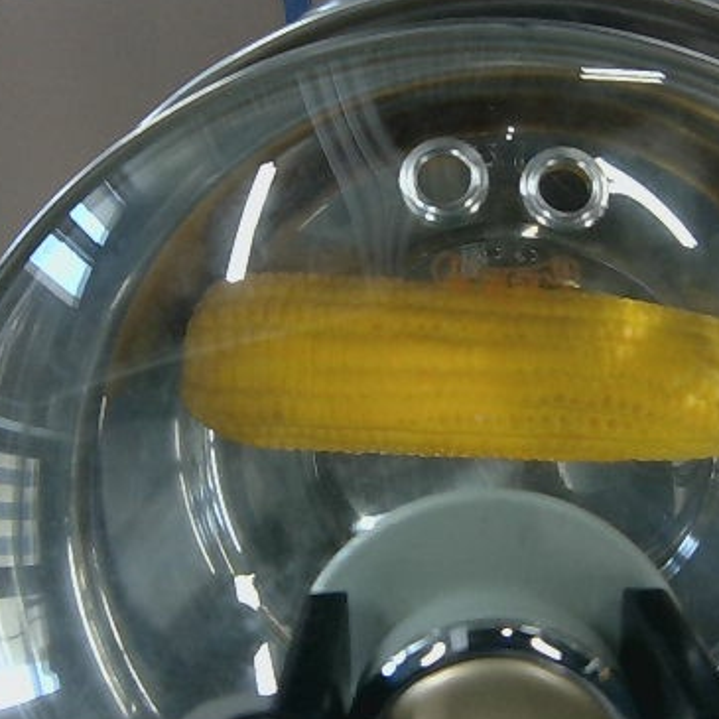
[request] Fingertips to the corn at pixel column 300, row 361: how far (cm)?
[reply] Distance is 9.4 cm.
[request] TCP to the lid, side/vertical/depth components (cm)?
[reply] Should be 1.2 cm to the left, 7.7 cm up and 8.3 cm forward.
